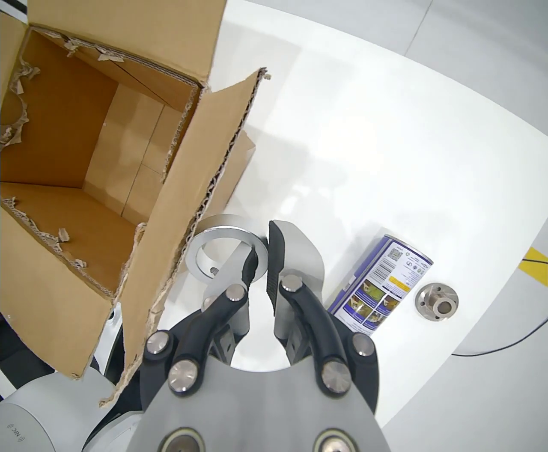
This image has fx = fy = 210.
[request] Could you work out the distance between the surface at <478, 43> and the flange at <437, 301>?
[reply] Approx. 111.9 cm
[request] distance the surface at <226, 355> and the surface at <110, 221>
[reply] Approx. 38.7 cm
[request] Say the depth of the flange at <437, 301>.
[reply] Approx. 27.5 cm
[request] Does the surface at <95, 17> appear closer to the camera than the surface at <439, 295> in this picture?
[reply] Yes
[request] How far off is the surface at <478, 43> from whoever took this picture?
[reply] Approx. 71.2 cm
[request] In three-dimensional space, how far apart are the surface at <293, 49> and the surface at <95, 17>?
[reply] Approx. 24.7 cm
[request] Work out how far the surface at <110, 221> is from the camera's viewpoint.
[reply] Approx. 35.4 cm
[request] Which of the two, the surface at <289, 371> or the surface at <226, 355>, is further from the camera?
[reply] The surface at <226, 355>
